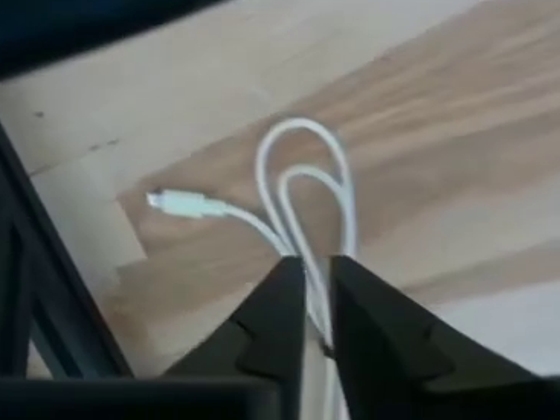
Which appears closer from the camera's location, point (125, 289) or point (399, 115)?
point (399, 115)

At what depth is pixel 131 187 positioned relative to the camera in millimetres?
196

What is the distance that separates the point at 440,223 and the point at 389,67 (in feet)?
0.203

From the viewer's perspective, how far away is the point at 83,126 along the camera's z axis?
0.190 meters

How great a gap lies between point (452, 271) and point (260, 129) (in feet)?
0.306

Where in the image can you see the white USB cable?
(286,199)

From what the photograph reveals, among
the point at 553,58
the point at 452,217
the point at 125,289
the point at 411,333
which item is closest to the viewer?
the point at 411,333

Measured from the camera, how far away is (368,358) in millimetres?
77

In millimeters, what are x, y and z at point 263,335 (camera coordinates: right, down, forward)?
(-2, 17, 69)

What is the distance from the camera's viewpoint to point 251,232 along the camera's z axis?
0.198m

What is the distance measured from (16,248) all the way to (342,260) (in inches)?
5.13

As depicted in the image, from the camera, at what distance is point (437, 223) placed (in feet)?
0.622

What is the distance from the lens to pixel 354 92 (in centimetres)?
17.6

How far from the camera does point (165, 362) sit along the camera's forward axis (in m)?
0.223

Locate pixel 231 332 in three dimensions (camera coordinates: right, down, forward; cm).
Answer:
(-0.7, 1.7, 7.1)

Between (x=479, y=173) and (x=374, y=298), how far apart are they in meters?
0.117

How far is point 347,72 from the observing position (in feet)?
0.572

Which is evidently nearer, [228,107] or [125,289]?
[228,107]
